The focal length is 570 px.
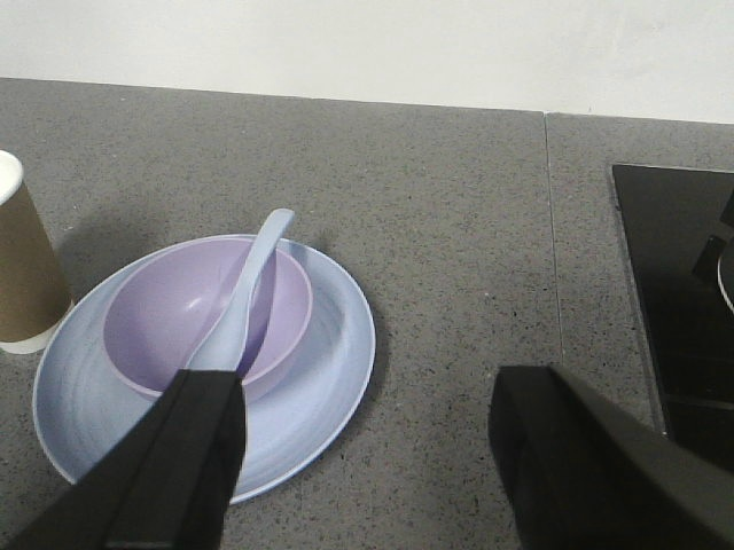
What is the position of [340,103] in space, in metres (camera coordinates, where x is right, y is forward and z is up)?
(-0.032, 0.690, 0.190)

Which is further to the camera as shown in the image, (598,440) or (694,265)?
(694,265)

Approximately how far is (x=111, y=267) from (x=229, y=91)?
31.9cm

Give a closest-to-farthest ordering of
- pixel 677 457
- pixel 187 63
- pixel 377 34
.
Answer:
pixel 677 457 < pixel 377 34 < pixel 187 63

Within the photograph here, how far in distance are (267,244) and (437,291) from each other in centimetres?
14.4

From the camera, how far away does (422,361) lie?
0.41 m

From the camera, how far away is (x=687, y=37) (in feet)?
1.90

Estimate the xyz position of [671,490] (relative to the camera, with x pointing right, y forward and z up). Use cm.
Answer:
(3.9, 7.4, -3.0)

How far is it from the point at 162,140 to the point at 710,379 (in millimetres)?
570

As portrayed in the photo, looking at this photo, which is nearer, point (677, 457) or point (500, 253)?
point (677, 457)

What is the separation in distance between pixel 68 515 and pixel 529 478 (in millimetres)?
69

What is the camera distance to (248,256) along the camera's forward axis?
40.5 cm

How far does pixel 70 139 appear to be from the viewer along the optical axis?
650mm

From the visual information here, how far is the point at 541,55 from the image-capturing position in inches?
24.28

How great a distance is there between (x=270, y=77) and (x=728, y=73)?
506 mm

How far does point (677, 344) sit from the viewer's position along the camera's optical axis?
1.351 feet

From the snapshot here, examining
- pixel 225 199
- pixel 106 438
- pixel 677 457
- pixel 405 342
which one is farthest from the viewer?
pixel 225 199

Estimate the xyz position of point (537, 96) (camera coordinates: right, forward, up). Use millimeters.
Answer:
(194, 649, 186)

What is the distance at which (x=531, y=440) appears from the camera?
3.80 inches

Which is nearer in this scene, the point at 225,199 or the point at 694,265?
the point at 694,265

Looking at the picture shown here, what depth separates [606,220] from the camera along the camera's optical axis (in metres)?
0.52

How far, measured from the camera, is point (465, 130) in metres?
0.64

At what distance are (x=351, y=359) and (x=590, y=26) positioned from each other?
437mm
